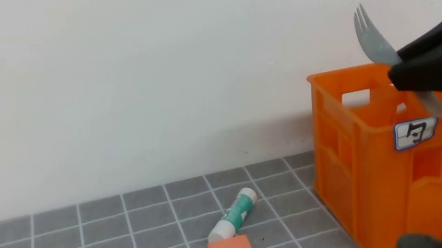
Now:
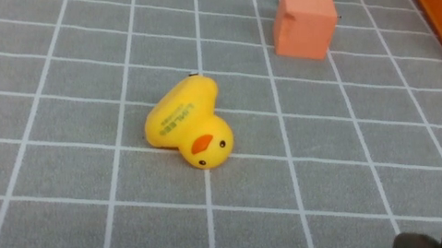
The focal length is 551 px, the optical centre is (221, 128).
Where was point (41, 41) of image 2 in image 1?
out of view
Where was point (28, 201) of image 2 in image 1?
out of view
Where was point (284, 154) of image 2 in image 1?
out of view
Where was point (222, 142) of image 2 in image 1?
out of view
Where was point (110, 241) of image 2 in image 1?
out of view
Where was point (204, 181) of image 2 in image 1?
out of view
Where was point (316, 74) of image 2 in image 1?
out of view
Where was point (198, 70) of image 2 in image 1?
out of view
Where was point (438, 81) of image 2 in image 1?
out of view
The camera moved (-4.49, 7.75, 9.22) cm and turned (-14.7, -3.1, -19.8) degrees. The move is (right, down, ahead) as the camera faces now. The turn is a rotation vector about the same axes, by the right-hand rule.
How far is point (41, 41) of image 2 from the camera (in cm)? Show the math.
Match in image 1: out of view, so can't triangulate
Estimated depth ≈ 38.3 cm
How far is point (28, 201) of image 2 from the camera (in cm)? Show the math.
Match in image 1: out of view, so can't triangulate
Estimated depth ≈ 27.6 cm
